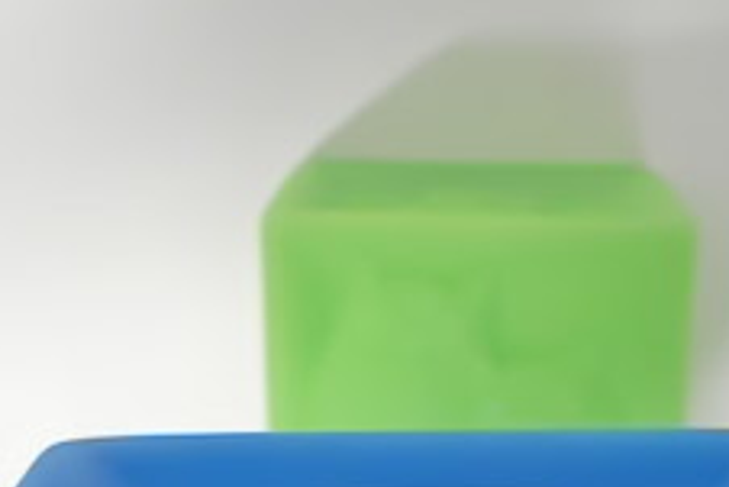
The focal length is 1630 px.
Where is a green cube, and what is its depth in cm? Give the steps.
Pixel: (443, 295)
Opposite edges: (269, 293), (688, 293)
Size in the image = 688 − 269 = 419 px
Actual size ≈ 5.3 cm
Distance = focal length × actual size / size in the image = 1630 × 5.3 / 419 = 20.6 cm
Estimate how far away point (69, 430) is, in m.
0.264
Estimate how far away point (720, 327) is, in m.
0.257
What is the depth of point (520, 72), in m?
0.246
